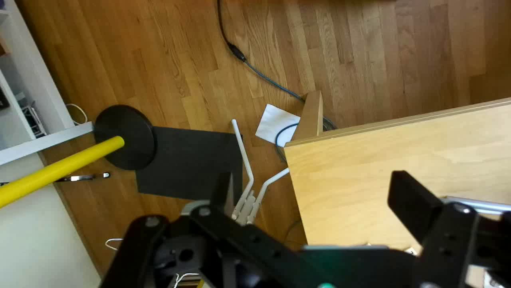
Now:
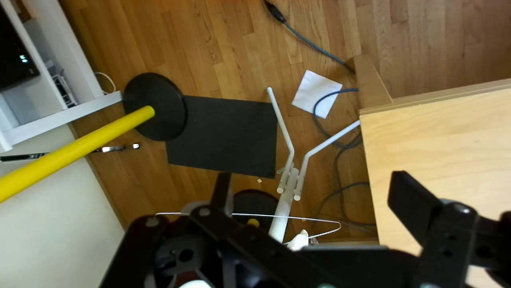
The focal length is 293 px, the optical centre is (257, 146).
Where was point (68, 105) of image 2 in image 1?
[37, 136]
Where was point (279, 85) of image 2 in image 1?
[243, 117]
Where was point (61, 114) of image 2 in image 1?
[30, 144]
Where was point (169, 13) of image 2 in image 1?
[140, 50]
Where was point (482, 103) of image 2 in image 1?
[379, 138]
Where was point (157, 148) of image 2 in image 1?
[128, 177]
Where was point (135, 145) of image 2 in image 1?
[105, 174]
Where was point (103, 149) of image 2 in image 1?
[73, 178]
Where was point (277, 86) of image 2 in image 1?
[241, 118]
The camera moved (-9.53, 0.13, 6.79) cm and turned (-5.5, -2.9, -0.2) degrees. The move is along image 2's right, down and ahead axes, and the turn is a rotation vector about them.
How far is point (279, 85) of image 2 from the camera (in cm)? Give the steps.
Match in image 1: (243, 117)
Lens distortion: small
Without the rotation = (243, 117) rotated by (5.5, 2.9, 0.2) degrees = (258, 88)
Shift in x = 258 − 279 = -21 px
Pixels from centre = 258 − 257 = 1 px
Depth = (focal length × move right − pixels from centre × move ahead) / shift = (293 × (-9.53) − 1 × 6.79) / (-21) = (-2792.29 − 6.79) / (-21) = -2799.08 / (-21) = 133.3 cm
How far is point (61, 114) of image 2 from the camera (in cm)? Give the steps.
Match in image 1: (30, 144)
Lens distortion: small
Without the rotation = (30, 144) rotated by (5.5, 2.9, 0.2) degrees = (52, 116)
Shift in x = 52 − 61 = -9 px, too small to triangulate
Estimated depth ≈ 125.3 cm
